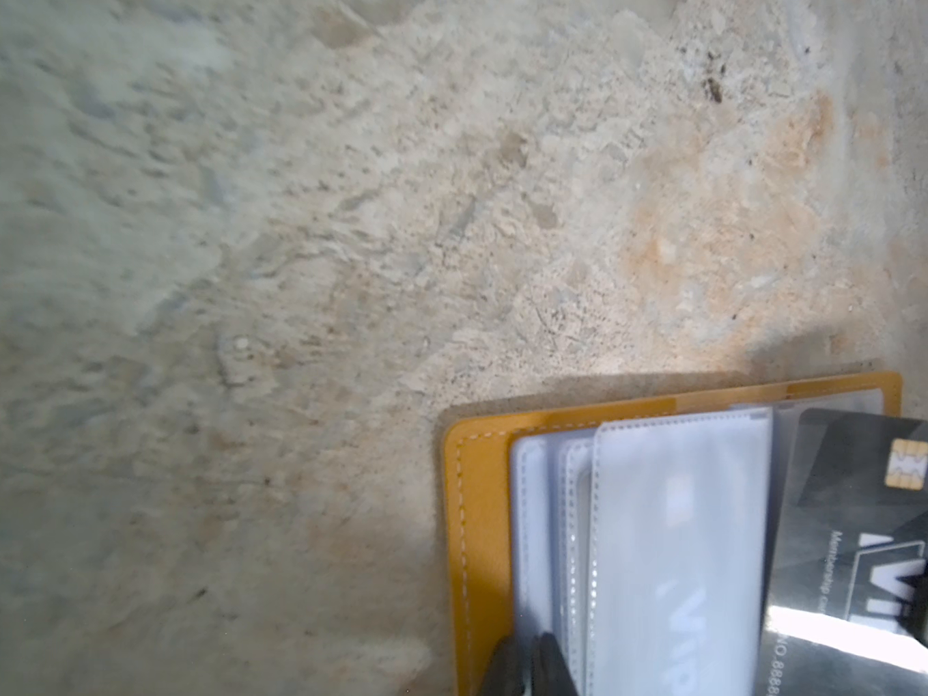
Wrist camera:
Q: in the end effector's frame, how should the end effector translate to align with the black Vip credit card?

right 3.8 inches / up 0.5 inches

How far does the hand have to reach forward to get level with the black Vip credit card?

roughly 1.2 inches

